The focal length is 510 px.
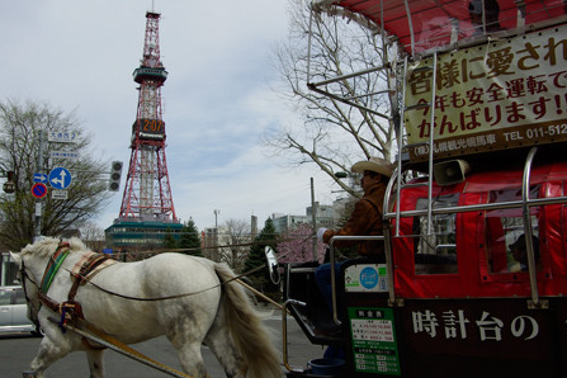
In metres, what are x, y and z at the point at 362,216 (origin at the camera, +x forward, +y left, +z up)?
(4.13, -0.64, -0.22)

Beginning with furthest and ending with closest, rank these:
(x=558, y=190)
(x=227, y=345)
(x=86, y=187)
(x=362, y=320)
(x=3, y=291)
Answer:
(x=86, y=187), (x=3, y=291), (x=227, y=345), (x=362, y=320), (x=558, y=190)

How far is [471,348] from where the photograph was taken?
10.6 feet

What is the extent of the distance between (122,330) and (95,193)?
23.3m

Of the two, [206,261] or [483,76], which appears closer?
[483,76]

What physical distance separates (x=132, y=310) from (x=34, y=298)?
160cm

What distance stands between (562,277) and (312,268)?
2.27 meters

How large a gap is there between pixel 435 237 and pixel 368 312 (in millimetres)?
752

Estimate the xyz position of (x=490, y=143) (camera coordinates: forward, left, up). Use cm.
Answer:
(351, -142, 31)

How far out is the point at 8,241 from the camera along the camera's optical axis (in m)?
28.8

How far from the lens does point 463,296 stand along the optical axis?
3263 millimetres

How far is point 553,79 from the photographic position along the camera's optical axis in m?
3.35

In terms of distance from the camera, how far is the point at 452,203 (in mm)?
3473

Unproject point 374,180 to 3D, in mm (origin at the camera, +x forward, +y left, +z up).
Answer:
(4302, -771, 68)

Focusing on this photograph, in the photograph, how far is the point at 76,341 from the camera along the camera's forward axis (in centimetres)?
549

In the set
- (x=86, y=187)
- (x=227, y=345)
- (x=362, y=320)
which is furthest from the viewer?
(x=86, y=187)

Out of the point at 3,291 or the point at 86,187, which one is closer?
the point at 3,291

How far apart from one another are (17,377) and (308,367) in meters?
6.33

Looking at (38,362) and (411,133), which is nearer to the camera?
(411,133)

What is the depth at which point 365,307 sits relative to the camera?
12.1ft

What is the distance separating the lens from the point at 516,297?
10.1ft

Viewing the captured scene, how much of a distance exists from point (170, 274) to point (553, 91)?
12.2ft

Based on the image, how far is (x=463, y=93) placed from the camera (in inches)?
144
